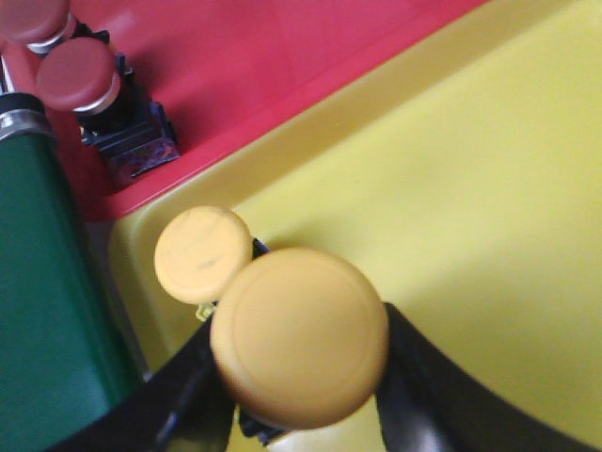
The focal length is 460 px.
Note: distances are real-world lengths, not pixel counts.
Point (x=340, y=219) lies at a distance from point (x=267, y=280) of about 15.3 cm.
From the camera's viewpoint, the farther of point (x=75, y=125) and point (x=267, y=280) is point (x=75, y=125).
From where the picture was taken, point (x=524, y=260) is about 22.8 cm away.
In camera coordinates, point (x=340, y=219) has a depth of 25.0 cm.
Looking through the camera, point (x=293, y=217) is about 25.5 cm away.
